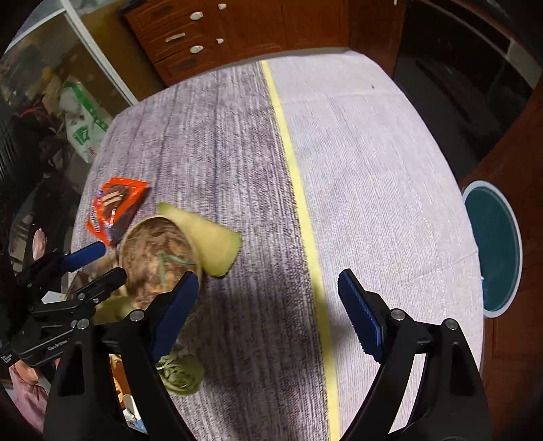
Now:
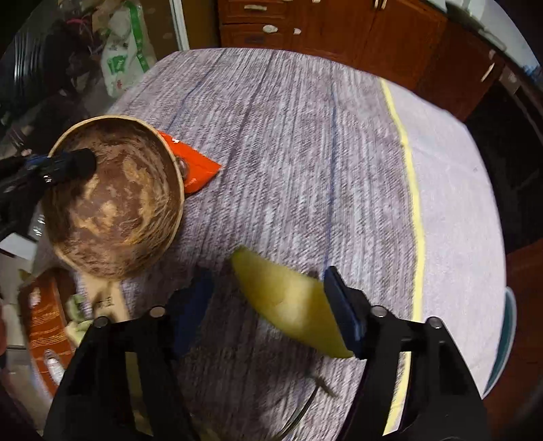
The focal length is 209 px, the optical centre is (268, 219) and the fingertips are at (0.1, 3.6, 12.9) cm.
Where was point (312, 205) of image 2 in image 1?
[203, 180]
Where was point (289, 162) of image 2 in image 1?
[187, 161]
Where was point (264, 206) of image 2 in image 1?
[176, 193]
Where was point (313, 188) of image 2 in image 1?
[203, 170]
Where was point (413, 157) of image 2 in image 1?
[285, 110]
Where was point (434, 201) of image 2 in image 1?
[309, 133]
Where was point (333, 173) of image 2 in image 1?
[215, 154]
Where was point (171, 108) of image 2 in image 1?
[122, 159]
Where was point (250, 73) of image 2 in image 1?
[163, 112]
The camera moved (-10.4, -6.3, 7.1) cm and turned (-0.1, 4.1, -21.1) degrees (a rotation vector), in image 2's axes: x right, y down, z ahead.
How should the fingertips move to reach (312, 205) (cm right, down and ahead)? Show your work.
Match in image 1: (203, 180)
Lens distortion: small
Corrected for the turn = (203, 180) rotated by (0.1, -4.1, 21.1) degrees = (206, 155)
Disparity in x = 206 - 312 = -106 px
Pixels from centre = 206 - 268 = -62 px
Depth = (focal length × move right - pixels from centre × move ahead) / disparity = (209 × (-10.4) - (-62) × 7.1) / (-106) = (-2173.6 - (-440.2)) / (-106) = -1733.4 / (-106) = 16.4 cm
Right of the camera = (x - centre x) × depth / focal length = (312 - 268) × 16.4 / 209 = 3.5 cm
Down from the camera = (y - centre y) × depth / focal length = (205 - 219) × 16.4 / 209 = -1.1 cm
From the fingertips = (right, down, depth) - fingertips = (3.5, -1.1, 16.4) - (0.1, 3.6, 12.9) = (3.4, -4.7, 3.5) cm
Between the fingers? no
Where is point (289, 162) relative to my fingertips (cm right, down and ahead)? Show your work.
Match in image 1: (187, 161)
Lens distortion: too large to triangulate
Depth by eye ≈ 16.8 cm
Right of the camera = (x - centre x) × depth / focal length = (289 - 268) × 16.8 / 209 = 1.7 cm
Down from the camera = (y - centre y) × depth / focal length = (162 - 219) × 16.8 / 209 = -4.6 cm
From the fingertips = (right, down, depth) - fingertips = (1.7, -4.6, 16.8) - (0.1, 3.6, 12.9) = (1.6, -8.2, 3.9) cm
Between the fingers? no
